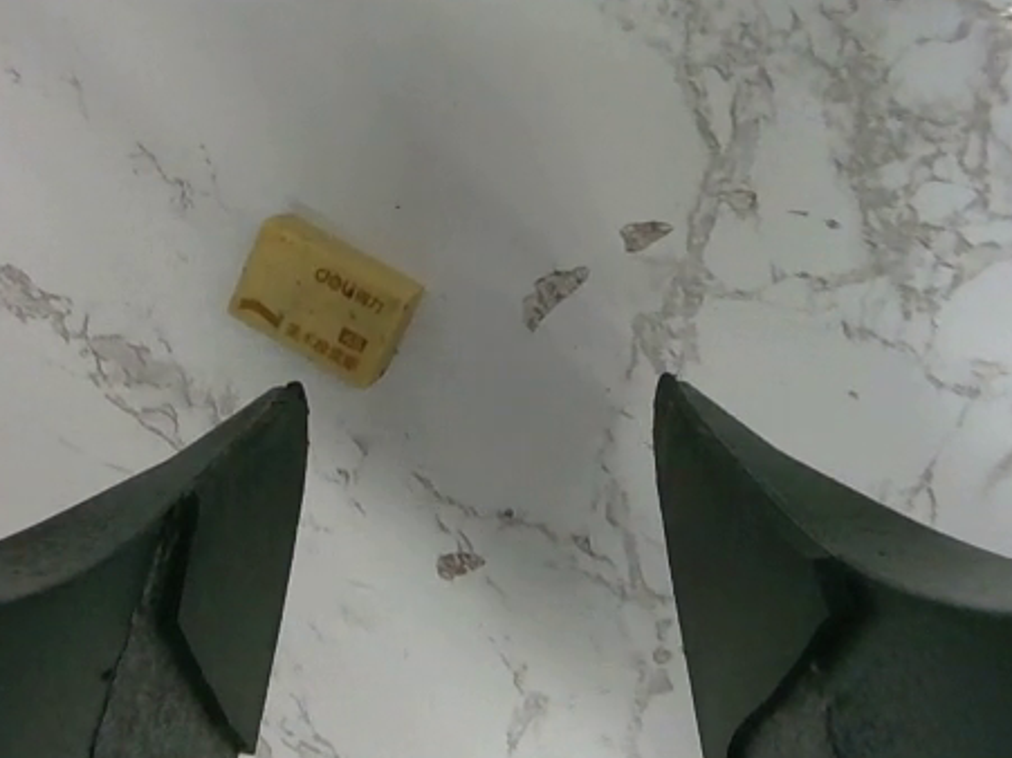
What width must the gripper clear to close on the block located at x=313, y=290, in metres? 0.02 m
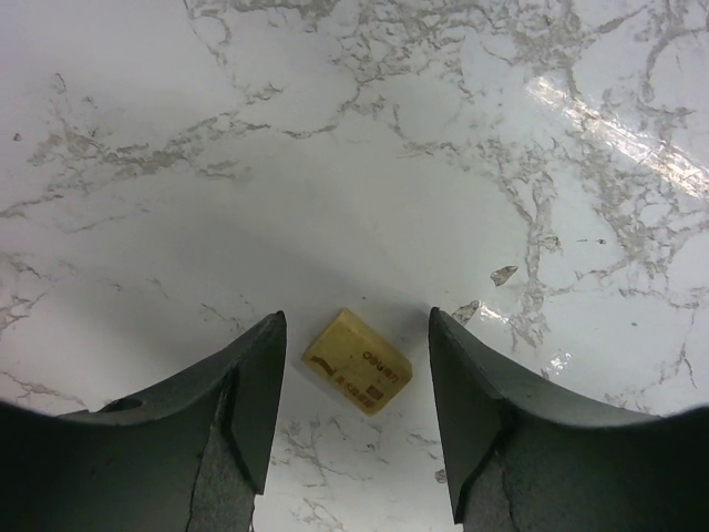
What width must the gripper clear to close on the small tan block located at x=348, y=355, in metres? 0.02 m
